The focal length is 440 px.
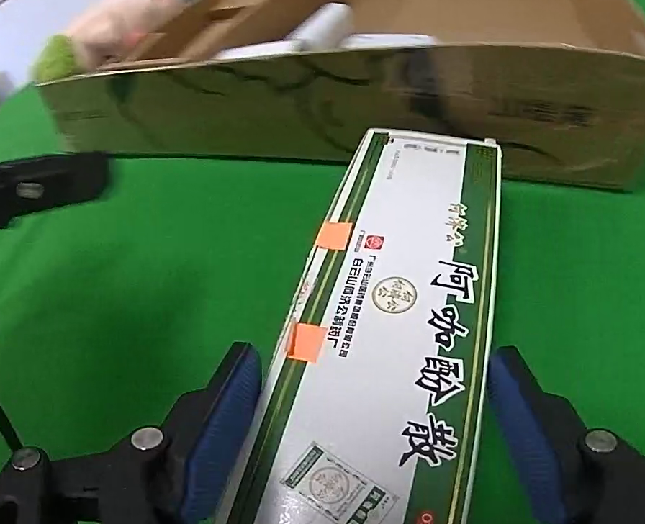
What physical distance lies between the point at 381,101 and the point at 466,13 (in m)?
0.224

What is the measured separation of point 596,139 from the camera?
0.168m

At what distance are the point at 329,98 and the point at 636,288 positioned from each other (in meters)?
0.167

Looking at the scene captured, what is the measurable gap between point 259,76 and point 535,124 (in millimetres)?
134

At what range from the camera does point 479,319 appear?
0.119 m

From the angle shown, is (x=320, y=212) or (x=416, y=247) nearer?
(x=416, y=247)

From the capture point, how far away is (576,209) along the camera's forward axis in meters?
0.187

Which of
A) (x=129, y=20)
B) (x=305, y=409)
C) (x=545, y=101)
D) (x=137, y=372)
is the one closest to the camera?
(x=305, y=409)

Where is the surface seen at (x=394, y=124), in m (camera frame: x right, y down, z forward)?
(0.034, -0.066, 0.204)

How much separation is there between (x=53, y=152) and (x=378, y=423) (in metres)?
0.387

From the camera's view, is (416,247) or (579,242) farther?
(579,242)

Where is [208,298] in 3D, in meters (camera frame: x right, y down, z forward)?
(-0.054, 0.017, 0.203)

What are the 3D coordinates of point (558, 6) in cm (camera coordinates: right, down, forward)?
(21.6, -23.9, 32.0)

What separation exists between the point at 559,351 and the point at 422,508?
9.3 centimetres

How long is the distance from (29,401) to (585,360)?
258 millimetres

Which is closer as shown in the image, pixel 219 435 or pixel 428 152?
pixel 219 435

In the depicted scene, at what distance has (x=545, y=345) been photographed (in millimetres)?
152

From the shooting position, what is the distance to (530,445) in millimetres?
78

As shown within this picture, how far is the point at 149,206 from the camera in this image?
25.7 cm

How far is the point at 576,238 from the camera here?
17.7 centimetres

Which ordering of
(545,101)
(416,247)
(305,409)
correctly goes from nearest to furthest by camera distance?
(305,409) → (416,247) → (545,101)

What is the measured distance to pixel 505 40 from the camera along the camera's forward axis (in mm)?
289

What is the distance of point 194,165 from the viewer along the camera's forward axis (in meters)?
0.273
